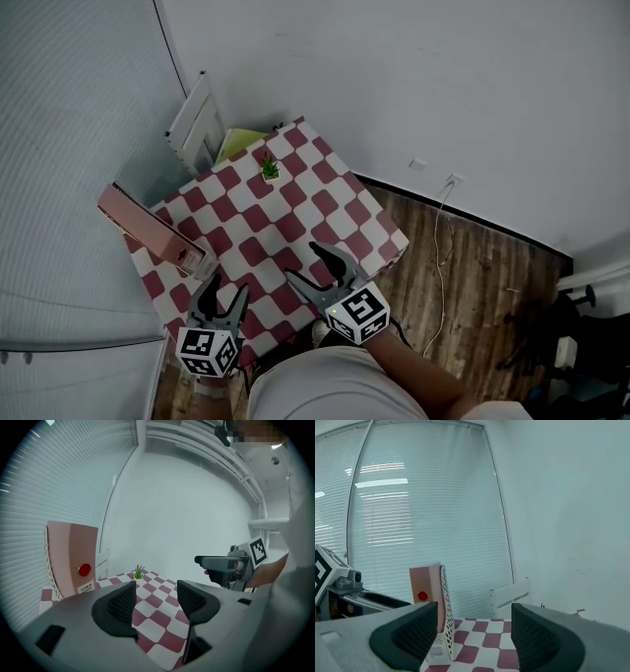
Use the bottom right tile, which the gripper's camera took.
Operator: I want to know how far point x=526, y=610 is from point x=555, y=554.
A. 95.6 cm
B. 141.3 cm
C. 208.8 cm
D. 64.7 cm
Robot: A. 95.6 cm
Operator: So how far away from us is point x=531, y=486 in this picture?
A. 151.8 cm
B. 94.6 cm
C. 58.9 cm
Robot: B. 94.6 cm
Operator: Along the camera's optical axis, how much farther is point x=455, y=548 than point x=526, y=610?
A. 35.5 cm
B. 69.0 cm
Robot: B. 69.0 cm
